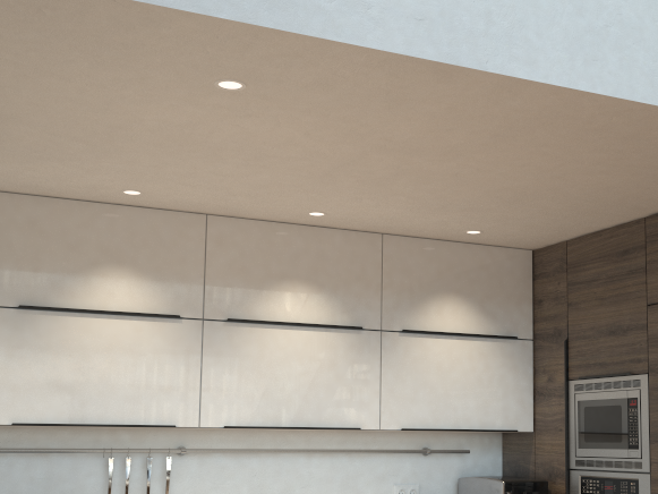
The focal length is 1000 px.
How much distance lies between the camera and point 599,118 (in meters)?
3.09

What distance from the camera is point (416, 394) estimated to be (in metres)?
4.79

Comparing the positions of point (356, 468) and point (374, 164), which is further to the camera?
point (356, 468)

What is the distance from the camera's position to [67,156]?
3.73 metres

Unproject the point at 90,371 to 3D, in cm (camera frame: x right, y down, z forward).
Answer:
(-99, 52, 426)

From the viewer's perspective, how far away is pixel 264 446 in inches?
189

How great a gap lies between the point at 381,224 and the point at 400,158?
112cm

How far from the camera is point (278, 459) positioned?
15.8 ft

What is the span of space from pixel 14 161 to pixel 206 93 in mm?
1131

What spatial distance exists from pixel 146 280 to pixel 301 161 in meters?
1.10

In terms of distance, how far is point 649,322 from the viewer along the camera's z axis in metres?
4.25

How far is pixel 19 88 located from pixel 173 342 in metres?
1.64

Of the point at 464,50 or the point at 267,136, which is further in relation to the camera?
the point at 267,136

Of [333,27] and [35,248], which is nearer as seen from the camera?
[333,27]

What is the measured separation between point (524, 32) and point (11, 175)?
2146 millimetres

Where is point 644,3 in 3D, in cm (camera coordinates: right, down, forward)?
(95, -73, 300)

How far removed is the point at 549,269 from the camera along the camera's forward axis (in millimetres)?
5021

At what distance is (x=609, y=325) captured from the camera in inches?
178

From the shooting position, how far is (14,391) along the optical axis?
414cm

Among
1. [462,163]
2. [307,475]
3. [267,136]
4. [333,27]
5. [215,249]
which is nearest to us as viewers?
[333,27]

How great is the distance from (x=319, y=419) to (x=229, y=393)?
441 millimetres

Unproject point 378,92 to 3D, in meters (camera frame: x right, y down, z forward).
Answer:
(0.15, -0.45, 2.94)

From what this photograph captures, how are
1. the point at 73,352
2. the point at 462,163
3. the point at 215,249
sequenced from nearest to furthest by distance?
the point at 462,163 < the point at 73,352 < the point at 215,249
